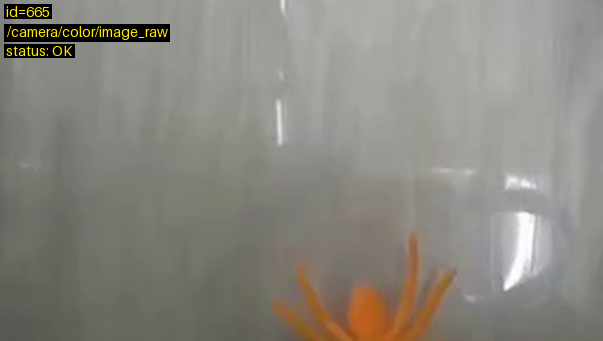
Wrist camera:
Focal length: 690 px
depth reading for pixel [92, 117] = 4.5 in
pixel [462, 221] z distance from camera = 4.2 in
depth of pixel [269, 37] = 4.5 in
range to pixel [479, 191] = 4.3 in
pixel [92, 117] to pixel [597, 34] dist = 3.2 in
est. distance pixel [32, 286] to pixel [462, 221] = 2.8 in
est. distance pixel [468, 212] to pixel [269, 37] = 1.7 in
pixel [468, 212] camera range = 4.3 in
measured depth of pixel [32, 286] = 4.4 in
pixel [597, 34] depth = 4.3 in
